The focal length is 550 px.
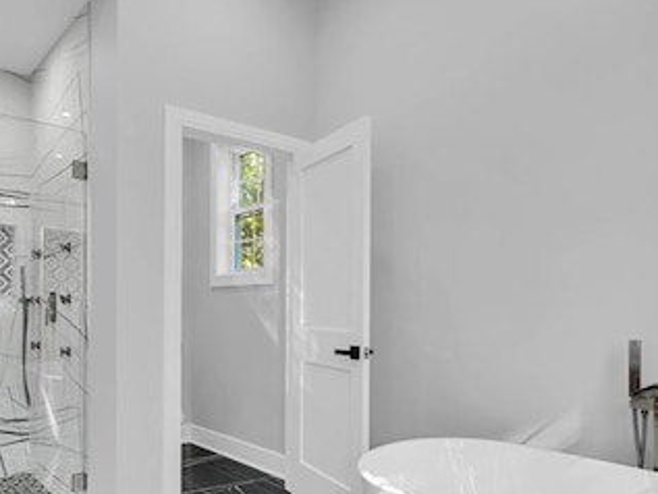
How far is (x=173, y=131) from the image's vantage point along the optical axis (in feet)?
9.42

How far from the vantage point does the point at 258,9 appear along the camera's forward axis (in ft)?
11.1

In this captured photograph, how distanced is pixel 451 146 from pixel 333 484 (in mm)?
1839

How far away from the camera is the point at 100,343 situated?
2745mm

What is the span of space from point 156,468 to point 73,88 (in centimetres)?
217

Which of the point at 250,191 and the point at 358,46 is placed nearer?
the point at 358,46

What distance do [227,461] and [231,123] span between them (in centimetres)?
237

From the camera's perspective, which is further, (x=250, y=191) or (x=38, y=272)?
(x=250, y=191)

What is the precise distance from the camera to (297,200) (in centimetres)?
329

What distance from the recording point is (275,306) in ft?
12.5

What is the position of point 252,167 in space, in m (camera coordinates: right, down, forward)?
(-0.58, -0.58, 4.23)

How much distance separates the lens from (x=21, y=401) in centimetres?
342

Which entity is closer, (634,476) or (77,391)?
(634,476)

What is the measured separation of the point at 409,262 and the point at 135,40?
1784 mm

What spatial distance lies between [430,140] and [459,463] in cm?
164

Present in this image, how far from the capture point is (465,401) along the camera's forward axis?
2.67m

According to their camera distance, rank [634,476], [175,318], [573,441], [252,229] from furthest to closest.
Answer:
[252,229]
[175,318]
[573,441]
[634,476]

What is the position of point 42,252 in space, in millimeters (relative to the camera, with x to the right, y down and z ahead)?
(-1785, 45, 3407)

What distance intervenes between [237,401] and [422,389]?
1.64 metres

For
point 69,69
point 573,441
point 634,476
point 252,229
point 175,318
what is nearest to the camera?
point 634,476

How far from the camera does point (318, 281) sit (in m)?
3.01

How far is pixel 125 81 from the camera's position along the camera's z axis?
2768 millimetres

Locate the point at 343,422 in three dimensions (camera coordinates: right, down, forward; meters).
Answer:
(0.07, 0.89, 2.71)
